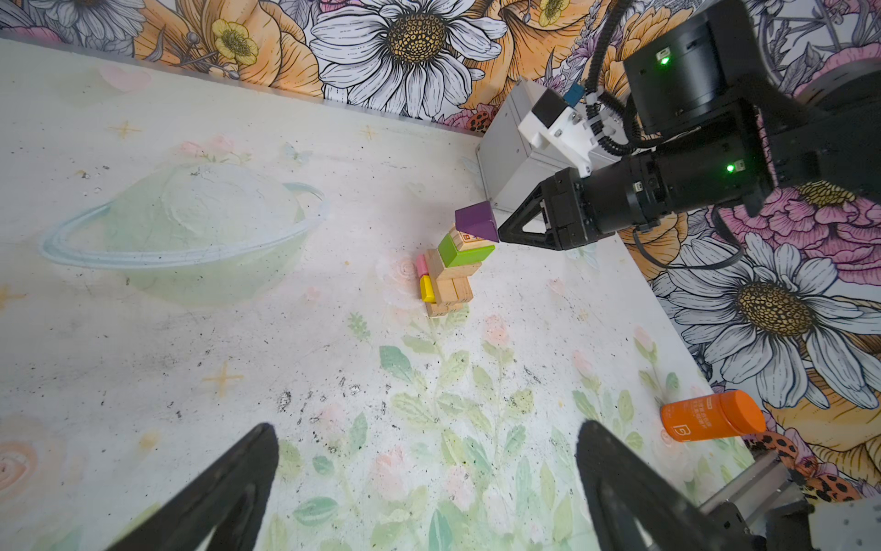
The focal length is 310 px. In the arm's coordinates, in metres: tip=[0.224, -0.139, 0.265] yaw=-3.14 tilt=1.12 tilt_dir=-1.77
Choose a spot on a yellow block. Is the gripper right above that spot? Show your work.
Yellow block: at (427, 288)
Spot straight below the gripper: (321, 483)
Offset right in the image ≈ 0.093 m
Offset up in the image ≈ 0.200 m
Image right, in the arm's axes = (cos(yaw), sin(yaw)) = (cos(-3.14), sin(-3.14)) = (-1.000, -0.002)
Image up, in the arm's axes = (-sin(yaw), cos(yaw)) = (0.002, -1.000)
Move = offset right × image right + offset up × image up = 0.093 × (-1.000, -0.002) + 0.200 × (0.002, -1.000) = (-0.093, -0.200) m
Goal = tip + move = (0.224, -0.139) + (-0.093, -0.200) = (0.131, -0.339) m
Distance to move = √((-0.093)² + (-0.200)²) = 0.221 m
Lined up (within 0.02 m)? 0.221 ≥ 0.02, so no
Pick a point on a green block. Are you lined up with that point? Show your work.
Green block: at (465, 257)
Spot straight below the gripper: (321, 483)
Offset right in the image ≈ 0.116 m
Offset up in the image ≈ 0.209 m
Image right, in the arm's axes = (cos(yaw), sin(yaw)) = (cos(-3.14), sin(-3.14)) = (-1.000, -0.002)
Image up, in the arm's axes = (-sin(yaw), cos(yaw)) = (0.002, -1.000)
Move = offset right × image right + offset up × image up = 0.116 × (-1.000, -0.002) + 0.209 × (0.002, -1.000) = (-0.116, -0.209) m
Goal = tip + move = (0.224, -0.139) + (-0.116, -0.209) = (0.108, -0.348) m
Distance to move = √((-0.116)² + (-0.209)²) = 0.239 m
Lined up (within 0.02 m)? 0.239 ≥ 0.02, so no
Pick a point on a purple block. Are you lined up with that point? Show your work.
Purple block: at (474, 222)
Spot straight below the gripper: (321, 483)
Offset right in the image ≈ 0.108 m
Offset up in the image ≈ 0.227 m
Image right, in the arm's axes = (cos(yaw), sin(yaw)) = (cos(-3.14), sin(-3.14)) = (-1.000, -0.002)
Image up, in the arm's axes = (-sin(yaw), cos(yaw)) = (0.002, -1.000)
Move = offset right × image right + offset up × image up = 0.108 × (-1.000, -0.002) + 0.227 × (0.002, -1.000) = (-0.108, -0.227) m
Goal = tip + move = (0.224, -0.139) + (-0.108, -0.227) = (0.116, -0.366) m
Distance to move = √((-0.108)² + (-0.227)²) = 0.251 m
Lined up (within 0.02 m)? 0.251 ≥ 0.02, so no
